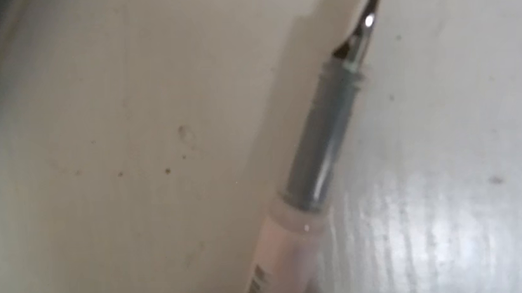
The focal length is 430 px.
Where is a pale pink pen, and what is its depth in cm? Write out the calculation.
Pixel: (275, 281)
Opposite edges: (260, 231), (318, 248)
Size in pixels = sqrt((318 - 260)**2 + (248 - 231)**2) = 60 px
Physical size ~ 1.2 cm
Distance = focal length * physical size / size in pixels = 430 * 1.2 / 60 = 8.6 cm
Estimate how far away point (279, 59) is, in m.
0.081
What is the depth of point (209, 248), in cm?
9.1
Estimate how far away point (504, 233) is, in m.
0.088
